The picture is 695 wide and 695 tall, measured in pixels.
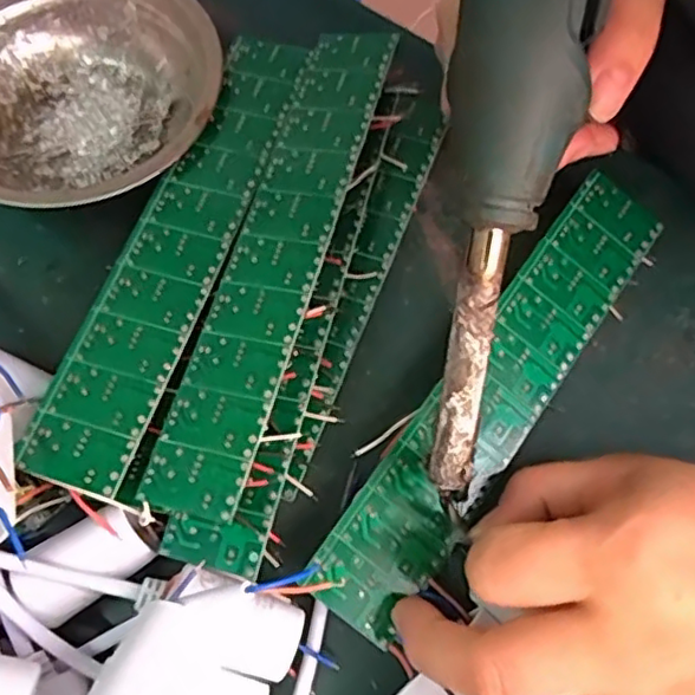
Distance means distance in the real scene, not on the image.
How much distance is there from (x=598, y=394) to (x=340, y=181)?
13.2 cm

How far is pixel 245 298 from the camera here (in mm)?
253

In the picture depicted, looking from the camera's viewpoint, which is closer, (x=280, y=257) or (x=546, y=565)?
(x=546, y=565)

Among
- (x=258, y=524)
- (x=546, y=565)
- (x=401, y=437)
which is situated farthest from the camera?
(x=401, y=437)

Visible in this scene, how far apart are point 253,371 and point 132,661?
0.307 ft

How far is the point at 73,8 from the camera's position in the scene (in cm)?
32.7

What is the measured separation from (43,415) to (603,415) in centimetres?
20.8

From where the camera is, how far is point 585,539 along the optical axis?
202mm

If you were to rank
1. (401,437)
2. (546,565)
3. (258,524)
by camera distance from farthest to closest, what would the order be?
(401,437) → (258,524) → (546,565)

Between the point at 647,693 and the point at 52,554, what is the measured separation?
187 millimetres

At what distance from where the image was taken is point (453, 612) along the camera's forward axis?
24.6 cm

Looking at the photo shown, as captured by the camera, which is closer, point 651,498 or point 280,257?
point 651,498

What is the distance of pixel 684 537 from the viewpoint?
202mm

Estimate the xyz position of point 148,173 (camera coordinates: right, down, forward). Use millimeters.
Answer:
(-77, -68, 275)

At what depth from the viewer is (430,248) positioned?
1.009 feet

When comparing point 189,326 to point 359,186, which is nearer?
point 189,326

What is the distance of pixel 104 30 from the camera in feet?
1.093

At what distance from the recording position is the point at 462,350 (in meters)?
0.220

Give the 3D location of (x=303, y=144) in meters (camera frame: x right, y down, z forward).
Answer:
(-0.017, -0.079, 0.277)

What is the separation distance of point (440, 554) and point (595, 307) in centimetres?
11.7

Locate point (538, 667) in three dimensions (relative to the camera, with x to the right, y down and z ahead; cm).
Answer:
(5.2, 8.7, 19.2)

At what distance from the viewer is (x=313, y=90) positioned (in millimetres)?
289

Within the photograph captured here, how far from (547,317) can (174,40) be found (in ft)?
0.686
